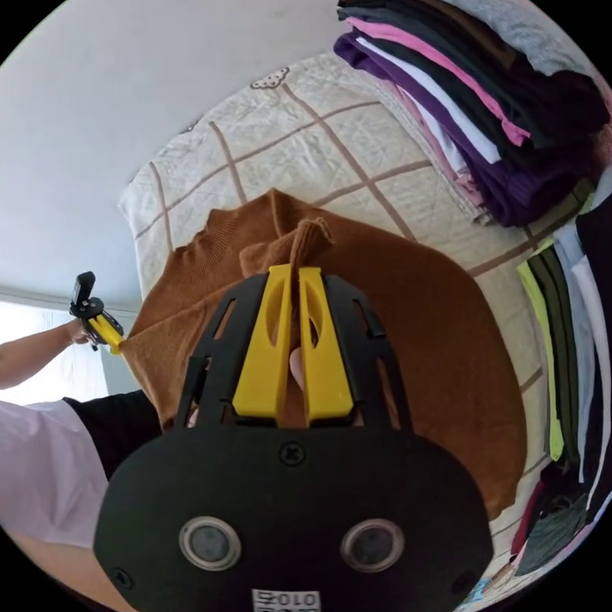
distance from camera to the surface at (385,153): 302 millimetres.
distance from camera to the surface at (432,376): 240 millimetres.
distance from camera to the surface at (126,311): 1241 millimetres.
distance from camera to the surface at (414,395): 245 millimetres.
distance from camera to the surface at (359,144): 315 millimetres.
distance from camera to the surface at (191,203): 418 millimetres.
